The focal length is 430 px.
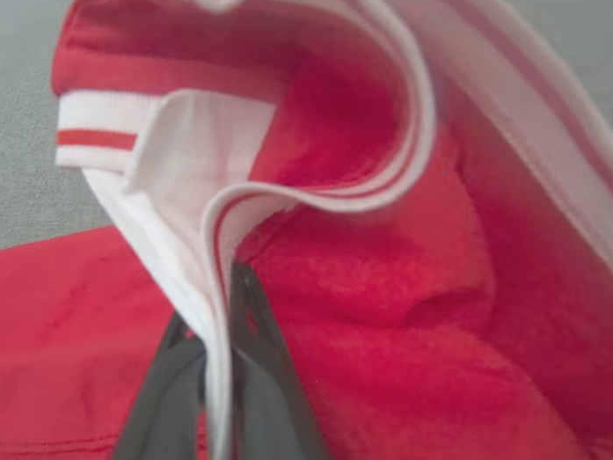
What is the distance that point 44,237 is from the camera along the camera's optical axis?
206 millimetres

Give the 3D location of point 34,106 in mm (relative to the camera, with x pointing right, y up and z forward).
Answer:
(-192, 88, 273)

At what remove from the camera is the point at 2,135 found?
10.60 inches

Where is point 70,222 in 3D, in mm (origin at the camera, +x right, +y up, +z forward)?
(-121, 3, 206)

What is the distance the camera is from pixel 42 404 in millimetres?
150

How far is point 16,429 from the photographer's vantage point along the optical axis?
15.1 cm

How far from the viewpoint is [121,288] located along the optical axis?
0.174 m

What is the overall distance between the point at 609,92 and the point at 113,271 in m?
0.210

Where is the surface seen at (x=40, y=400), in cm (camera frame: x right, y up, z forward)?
(-10.0, -6.6, 15.0)

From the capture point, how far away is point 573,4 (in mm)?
212

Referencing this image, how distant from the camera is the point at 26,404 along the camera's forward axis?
151mm

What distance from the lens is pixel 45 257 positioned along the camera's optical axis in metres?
0.189

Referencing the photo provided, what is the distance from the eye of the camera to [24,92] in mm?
287
